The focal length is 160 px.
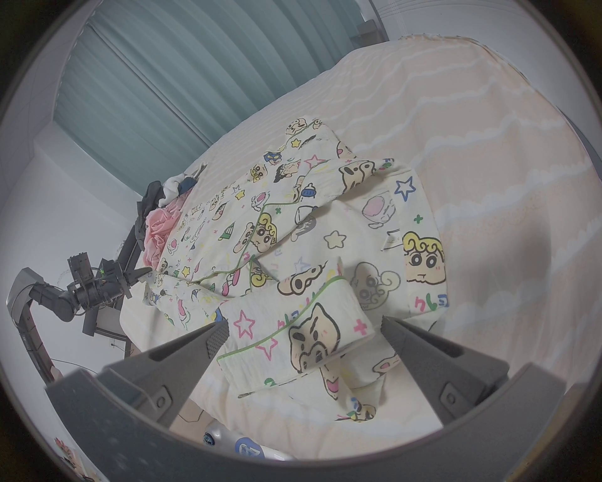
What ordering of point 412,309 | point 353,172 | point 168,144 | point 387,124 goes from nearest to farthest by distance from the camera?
point 412,309
point 353,172
point 387,124
point 168,144

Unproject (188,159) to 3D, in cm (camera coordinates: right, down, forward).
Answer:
(-126.1, -91.6, 148.7)

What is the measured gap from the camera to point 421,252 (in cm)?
10.8

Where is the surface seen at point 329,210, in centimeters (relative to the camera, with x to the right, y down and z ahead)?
(3.3, -3.4, 17.9)

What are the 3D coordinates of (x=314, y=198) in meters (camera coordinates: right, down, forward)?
(0.016, -0.049, 0.182)

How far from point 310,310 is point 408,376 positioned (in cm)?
8.6

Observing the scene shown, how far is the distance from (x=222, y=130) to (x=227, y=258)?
1630mm

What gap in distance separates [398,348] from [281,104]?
39.02 inches

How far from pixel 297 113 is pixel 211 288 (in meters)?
0.555

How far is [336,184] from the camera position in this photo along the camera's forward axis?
0.554 feet

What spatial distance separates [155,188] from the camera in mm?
570

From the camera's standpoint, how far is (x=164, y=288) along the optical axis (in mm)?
279

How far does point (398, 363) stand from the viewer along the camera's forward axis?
0.086m

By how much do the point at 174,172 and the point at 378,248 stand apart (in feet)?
7.627

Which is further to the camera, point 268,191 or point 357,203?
point 268,191

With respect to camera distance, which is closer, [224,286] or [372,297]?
[372,297]

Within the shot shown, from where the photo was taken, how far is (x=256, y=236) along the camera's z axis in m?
0.202

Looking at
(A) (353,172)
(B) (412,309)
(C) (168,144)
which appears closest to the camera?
(B) (412,309)

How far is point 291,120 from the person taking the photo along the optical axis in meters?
0.442

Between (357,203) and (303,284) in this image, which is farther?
(357,203)

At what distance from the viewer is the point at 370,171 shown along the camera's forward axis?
0.151 m

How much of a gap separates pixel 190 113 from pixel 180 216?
4.314ft

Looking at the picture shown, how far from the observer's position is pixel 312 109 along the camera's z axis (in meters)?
0.389
